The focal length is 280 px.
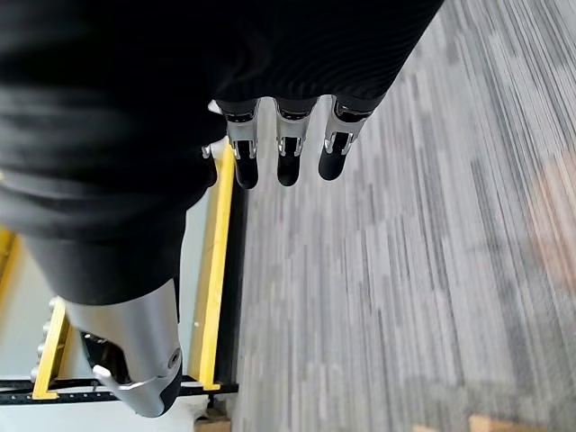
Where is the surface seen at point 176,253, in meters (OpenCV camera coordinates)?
(-0.025, 0.006, 0.072)

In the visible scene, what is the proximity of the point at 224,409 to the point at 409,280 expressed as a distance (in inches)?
40.24

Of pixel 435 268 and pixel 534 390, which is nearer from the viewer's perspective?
pixel 534 390

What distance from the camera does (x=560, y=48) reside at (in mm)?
483

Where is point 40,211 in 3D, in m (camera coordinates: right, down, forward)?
(-0.044, -0.004, 0.054)

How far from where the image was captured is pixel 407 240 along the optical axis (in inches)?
26.02

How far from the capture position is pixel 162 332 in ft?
0.255

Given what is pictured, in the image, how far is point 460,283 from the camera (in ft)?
1.788

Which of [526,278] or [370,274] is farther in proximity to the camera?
[370,274]

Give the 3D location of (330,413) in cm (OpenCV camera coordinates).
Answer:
(14.6, 47.7, 73.9)

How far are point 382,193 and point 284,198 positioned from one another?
19.09 inches

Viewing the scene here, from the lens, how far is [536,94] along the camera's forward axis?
0.509m

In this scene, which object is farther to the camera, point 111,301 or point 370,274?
point 370,274

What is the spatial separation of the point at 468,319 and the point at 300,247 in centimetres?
56.2

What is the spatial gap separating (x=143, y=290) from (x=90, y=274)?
0.012 m

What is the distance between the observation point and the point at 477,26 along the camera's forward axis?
2.047 feet

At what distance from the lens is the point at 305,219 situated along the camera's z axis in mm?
1018

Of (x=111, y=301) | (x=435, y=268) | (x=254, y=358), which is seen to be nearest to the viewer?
(x=111, y=301)

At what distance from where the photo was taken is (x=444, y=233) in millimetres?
595

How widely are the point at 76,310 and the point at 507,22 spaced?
2.795 ft

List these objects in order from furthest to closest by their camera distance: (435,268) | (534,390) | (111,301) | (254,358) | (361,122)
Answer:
(254,358) > (435,268) > (534,390) > (361,122) > (111,301)

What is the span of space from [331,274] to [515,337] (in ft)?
1.469

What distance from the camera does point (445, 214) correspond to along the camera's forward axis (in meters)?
0.601
